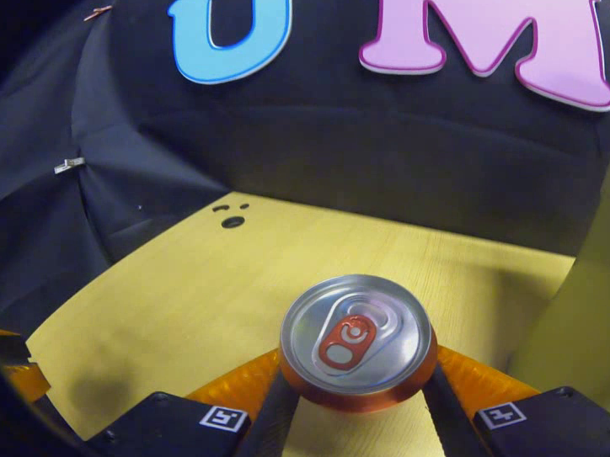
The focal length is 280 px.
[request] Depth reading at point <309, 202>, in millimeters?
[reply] 604 mm
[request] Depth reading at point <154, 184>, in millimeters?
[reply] 703 mm
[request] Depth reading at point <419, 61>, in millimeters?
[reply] 262 mm
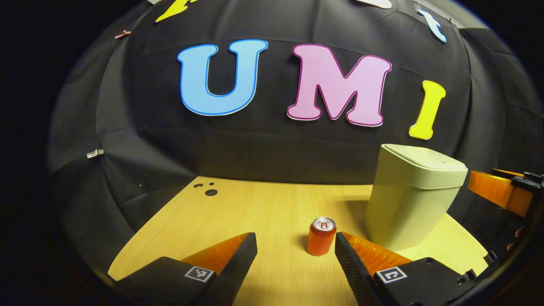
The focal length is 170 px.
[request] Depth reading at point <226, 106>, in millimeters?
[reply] 565 mm
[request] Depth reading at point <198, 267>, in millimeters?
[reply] 76 mm
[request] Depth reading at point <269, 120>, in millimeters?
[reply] 585 mm
